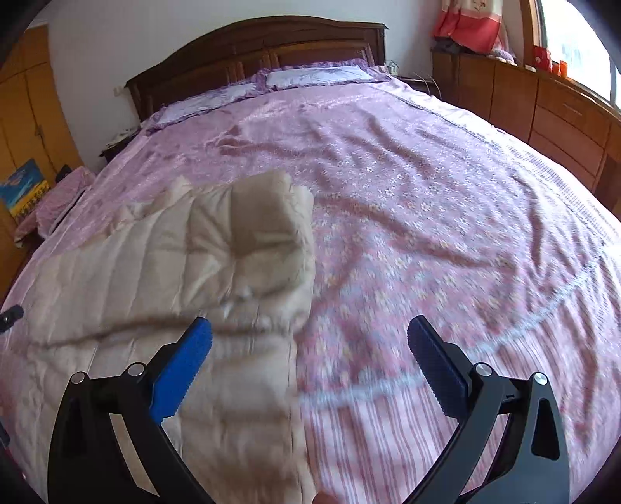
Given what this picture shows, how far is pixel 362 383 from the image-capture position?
0.139 m

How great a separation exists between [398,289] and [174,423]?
201 millimetres

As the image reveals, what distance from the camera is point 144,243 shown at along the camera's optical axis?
20.6cm

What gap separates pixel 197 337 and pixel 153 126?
1.550 meters

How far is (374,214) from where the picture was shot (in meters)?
0.249

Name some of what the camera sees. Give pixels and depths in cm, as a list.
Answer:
- bedspread [427,213]: 24.4 cm
- jacket [174,271]: 17.5 cm

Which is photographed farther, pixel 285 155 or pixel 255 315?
pixel 285 155

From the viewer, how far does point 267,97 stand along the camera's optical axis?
38.35 inches

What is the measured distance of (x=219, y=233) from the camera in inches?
7.28

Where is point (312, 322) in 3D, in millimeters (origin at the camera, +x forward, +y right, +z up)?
(176, 3, -52)

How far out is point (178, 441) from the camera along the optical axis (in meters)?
0.106

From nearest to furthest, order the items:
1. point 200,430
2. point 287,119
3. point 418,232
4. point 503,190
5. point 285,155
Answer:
point 200,430 < point 418,232 < point 503,190 < point 285,155 < point 287,119

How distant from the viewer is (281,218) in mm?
182

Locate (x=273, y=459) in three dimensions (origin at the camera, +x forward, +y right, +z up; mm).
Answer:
(97, -19, -116)

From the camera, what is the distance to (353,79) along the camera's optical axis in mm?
1102

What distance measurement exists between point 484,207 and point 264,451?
0.334 m

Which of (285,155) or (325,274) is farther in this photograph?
(285,155)

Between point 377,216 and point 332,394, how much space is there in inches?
7.12
